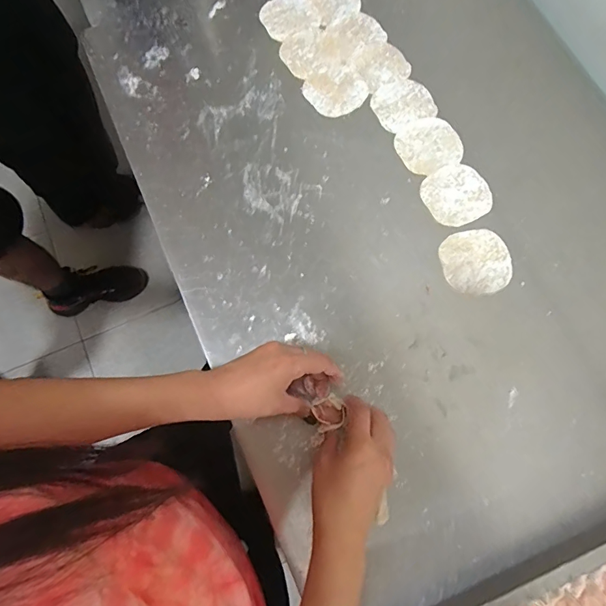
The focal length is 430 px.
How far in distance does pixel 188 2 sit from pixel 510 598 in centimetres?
81.4

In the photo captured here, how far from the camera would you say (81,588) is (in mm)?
174

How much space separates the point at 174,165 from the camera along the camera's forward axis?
0.552 m

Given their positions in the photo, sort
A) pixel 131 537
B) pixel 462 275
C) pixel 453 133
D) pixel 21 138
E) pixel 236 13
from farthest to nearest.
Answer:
pixel 21 138 > pixel 236 13 > pixel 453 133 > pixel 462 275 > pixel 131 537

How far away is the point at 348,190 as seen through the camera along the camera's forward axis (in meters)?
0.544

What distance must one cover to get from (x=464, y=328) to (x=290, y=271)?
21.0 centimetres

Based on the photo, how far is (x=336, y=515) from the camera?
14.09 inches

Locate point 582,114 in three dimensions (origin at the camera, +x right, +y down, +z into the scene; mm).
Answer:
(363, -245, 563)

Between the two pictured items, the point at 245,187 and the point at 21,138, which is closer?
the point at 245,187

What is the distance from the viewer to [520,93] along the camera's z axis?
0.579m

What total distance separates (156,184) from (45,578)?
0.466 meters

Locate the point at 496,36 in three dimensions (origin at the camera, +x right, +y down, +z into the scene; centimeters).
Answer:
(26.6, -36.7, 59.7)

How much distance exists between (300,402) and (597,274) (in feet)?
1.248

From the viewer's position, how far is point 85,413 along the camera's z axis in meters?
0.343

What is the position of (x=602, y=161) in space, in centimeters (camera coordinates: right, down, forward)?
(37.9, -17.8, 54.7)

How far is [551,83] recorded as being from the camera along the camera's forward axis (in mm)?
576

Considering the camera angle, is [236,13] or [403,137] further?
[236,13]

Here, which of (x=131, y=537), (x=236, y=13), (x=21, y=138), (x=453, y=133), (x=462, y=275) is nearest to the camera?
(x=131, y=537)

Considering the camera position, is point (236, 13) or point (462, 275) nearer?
point (462, 275)

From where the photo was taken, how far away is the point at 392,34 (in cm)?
61.3

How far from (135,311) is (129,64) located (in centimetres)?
84.9

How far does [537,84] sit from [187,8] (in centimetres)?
49.8

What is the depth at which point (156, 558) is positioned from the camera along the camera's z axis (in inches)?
10.47
